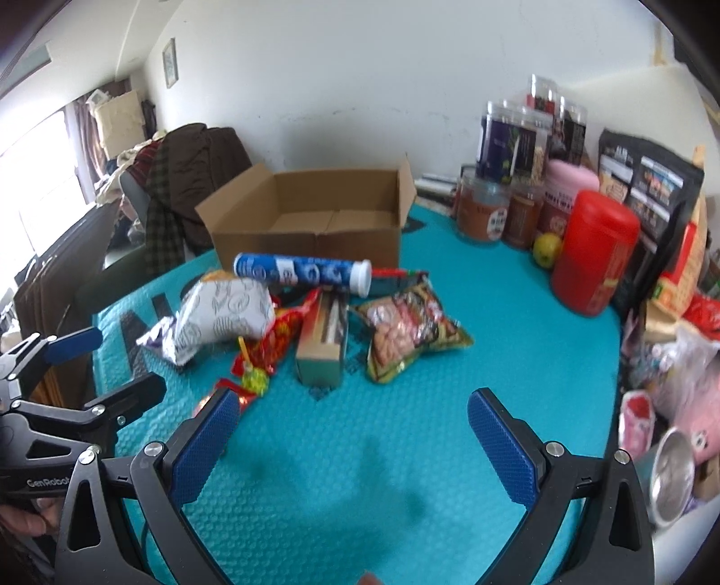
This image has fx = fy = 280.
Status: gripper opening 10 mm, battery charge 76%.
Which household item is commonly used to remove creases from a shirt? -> An iron
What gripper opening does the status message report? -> The reported gripper opening is 10 mm.
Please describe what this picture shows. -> Black gripper jaws with blue pads reach over a turquoise-covered table holding snack packets, an open cardboard box and several jars, in a cluttered room.
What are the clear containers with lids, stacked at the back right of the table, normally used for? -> Storing food or small items
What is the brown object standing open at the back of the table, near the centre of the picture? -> An open cardboard box
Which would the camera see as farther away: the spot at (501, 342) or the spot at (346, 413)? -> the spot at (501, 342)
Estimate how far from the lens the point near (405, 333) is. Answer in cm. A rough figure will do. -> 24 cm
